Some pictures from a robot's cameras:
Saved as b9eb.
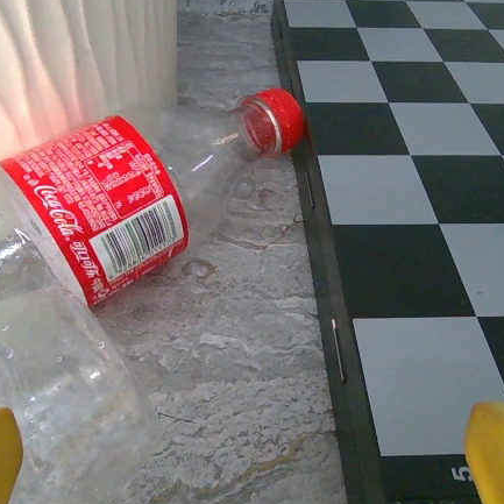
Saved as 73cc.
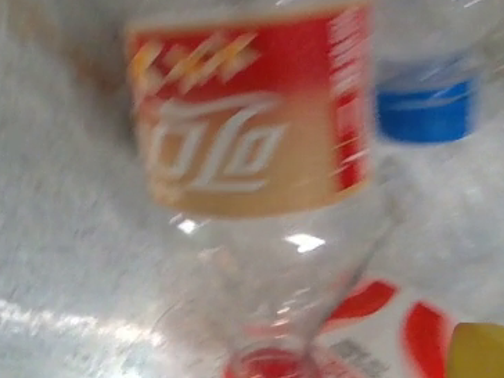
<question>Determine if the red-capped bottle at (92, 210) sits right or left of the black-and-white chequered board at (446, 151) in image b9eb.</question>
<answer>left</answer>
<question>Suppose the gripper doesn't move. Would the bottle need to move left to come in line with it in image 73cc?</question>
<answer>yes</answer>
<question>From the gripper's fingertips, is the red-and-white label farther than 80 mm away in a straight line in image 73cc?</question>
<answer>no</answer>
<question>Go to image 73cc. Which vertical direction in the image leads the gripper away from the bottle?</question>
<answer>down</answer>
